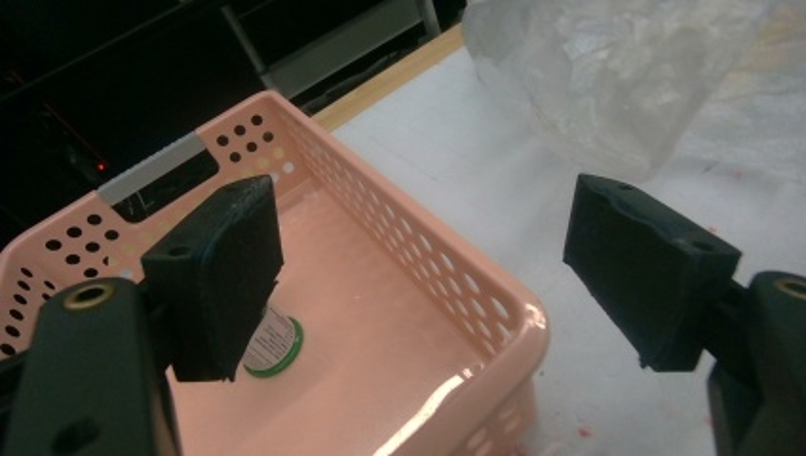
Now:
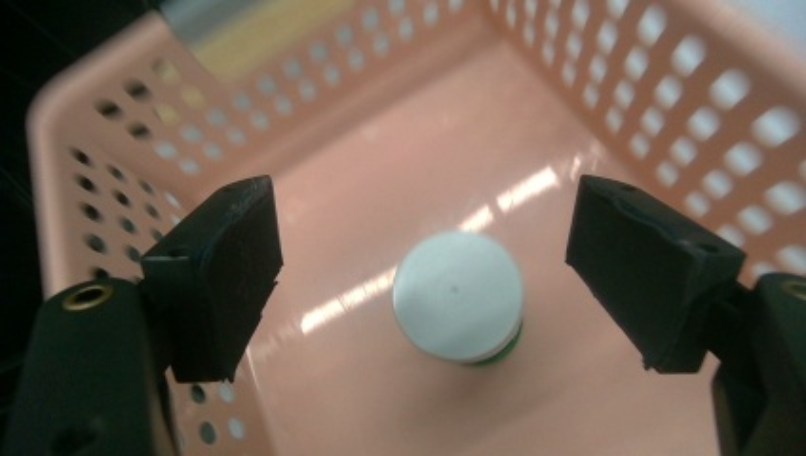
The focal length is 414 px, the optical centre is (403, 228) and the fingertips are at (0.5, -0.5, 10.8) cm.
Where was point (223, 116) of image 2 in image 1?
[133, 249]
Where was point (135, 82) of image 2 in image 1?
[75, 229]
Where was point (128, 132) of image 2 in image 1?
[64, 260]
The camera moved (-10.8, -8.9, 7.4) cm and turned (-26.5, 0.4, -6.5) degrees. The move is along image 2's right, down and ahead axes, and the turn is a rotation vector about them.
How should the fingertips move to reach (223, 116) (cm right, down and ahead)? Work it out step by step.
In image 1: (133, 249)
Lens distortion: small
With the camera's turn undone = (133, 249) rotated by (26.5, -0.4, 6.5) degrees = (110, 11)
Shift in x = 110 - 223 = -113 px
Pixels from centre = 110 - 403 = -293 px
Depth = (focal length * move right - pixels from centre * move ahead) / shift = (414 * (-10.8) - (-293) * 7.4) / (-113) = (-4471.2 - (-2168.2)) / (-113) = -2303 / (-113) = 20.4 cm
Right of the camera: about -9.0 cm
Down from the camera: about -5.6 cm
From the fingertips = (right, down, depth) - fingertips = (-9.0, -5.6, 20.4) - (0.5, -0.5, 10.8) = (-9.5, -5.1, 9.6) cm
Between the fingers? no
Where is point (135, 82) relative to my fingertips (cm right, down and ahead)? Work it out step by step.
In image 1: (75, 229)
Lens distortion: small
With the camera's turn undone = (75, 229) rotated by (26.5, -0.4, 6.5) degrees = (37, -23)
Shift in y = -23 - 82 = -105 px
Pixels from centre = -23 - 228 = -251 px
Depth = (focal length * move down - pixels from centre * move ahead) / shift = (414 * (-8.9) - (-251) * 7.4) / (-105) = (-3684.6 - (-1857.4)) / (-105) = -1827.2 / (-105) = 17.4 cm
Right of the camera = (x - centre x) * depth / focal length = (135 - 403) * 17.4 / 414 = -11.3 cm
Down from the camera = (y - centre y) * depth / focal length = (82 - 228) * 17.4 / 414 = -6.1 cm
From the fingertips = (right, down, depth) - fingertips = (-11.3, -6.1, 17.4) - (0.5, -0.5, 10.8) = (-11.8, -5.6, 6.6) cm
Between the fingers? no
